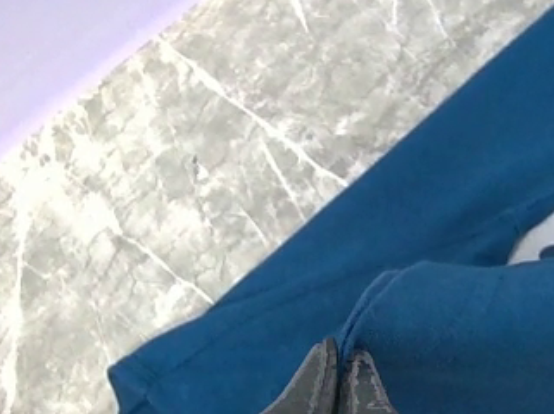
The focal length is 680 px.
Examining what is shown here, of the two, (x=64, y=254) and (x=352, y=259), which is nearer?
(x=352, y=259)

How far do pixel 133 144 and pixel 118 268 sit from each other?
0.249 ft

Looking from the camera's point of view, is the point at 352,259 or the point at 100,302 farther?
the point at 100,302

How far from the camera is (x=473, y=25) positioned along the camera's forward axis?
39.8 cm

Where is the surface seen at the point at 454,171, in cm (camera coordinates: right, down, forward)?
(9.6, -1.9, 36.2)

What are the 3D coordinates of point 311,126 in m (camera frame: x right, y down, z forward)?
(0.021, -0.046, 0.399)

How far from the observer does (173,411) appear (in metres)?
0.341

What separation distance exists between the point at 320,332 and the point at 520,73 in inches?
7.23

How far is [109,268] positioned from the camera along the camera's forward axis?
1.306ft

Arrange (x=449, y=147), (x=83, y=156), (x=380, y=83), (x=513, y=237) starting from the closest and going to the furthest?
(x=513, y=237)
(x=449, y=147)
(x=380, y=83)
(x=83, y=156)

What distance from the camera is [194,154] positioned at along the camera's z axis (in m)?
0.410

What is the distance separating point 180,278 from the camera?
386 millimetres

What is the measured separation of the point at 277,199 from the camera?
389 mm

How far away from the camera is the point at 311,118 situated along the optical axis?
0.401 meters

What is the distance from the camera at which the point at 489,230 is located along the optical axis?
0.343 meters

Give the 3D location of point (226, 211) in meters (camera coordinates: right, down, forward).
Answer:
(-0.027, 0.003, 0.394)

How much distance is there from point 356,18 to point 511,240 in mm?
168

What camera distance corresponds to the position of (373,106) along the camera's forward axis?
0.395 meters

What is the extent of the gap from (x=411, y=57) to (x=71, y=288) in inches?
9.31

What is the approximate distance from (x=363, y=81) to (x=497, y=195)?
0.349 feet

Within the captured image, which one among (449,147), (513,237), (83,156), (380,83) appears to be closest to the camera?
(513,237)

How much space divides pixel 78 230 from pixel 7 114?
8.1 centimetres

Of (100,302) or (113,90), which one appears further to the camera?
(113,90)
